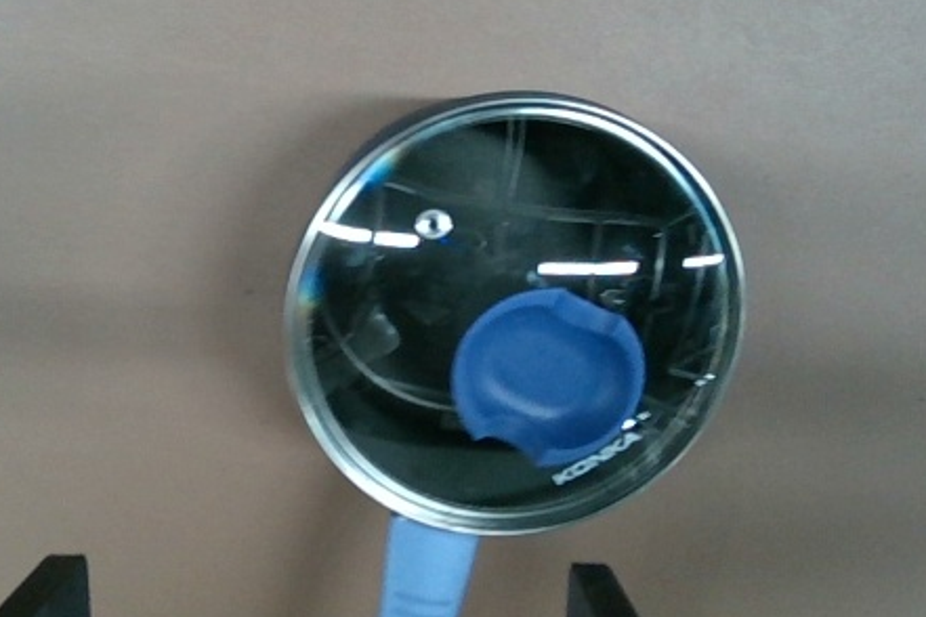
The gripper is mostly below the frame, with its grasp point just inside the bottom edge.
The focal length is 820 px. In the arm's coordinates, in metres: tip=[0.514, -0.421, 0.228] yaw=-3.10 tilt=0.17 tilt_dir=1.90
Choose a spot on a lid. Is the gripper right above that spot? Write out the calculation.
Lid: pixel (515, 301)
Where the gripper would land: (332, 360)
Offset right in the picture ≈ 0.059 m
Offset up in the picture ≈ 0.038 m
Picture right, in the arm's axes = (cos(yaw), sin(yaw)) = (cos(-3.10), sin(-3.10)) = (-0.999, -0.042)
Picture up, in the arm's axes = (-sin(yaw), cos(yaw)) = (0.042, -0.999)
Move = offset right × picture right + offset up × picture up = 0.059 × (-0.999, -0.042) + 0.038 × (0.042, -0.999) = (-0.057, -0.040) m
Target = tip + move = (0.514, -0.421) + (-0.057, -0.040) = (0.457, -0.461) m
Length of the move = √((-0.057)² + (-0.040)²) = 0.070 m
Lined up (within 0.02 m)? 0.070 ≥ 0.02, so no
